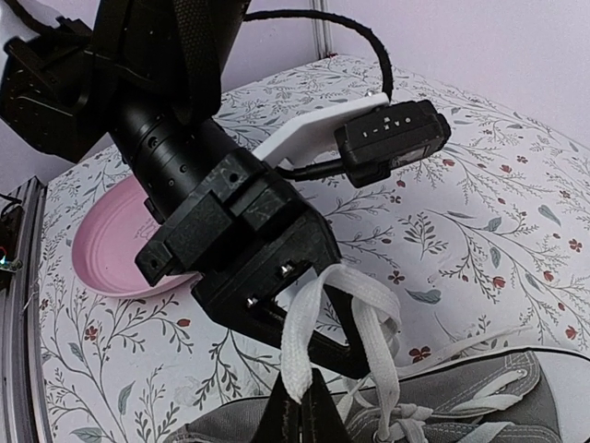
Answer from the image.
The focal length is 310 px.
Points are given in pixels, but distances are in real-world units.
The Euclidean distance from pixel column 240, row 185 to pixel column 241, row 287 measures 4.7 centimetres.
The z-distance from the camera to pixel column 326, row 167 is 14.8 centimetres.
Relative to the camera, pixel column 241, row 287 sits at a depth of 13.0 centimetres.
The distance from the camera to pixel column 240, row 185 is 10.6 centimetres.
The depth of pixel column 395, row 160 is 14.1 centimetres.
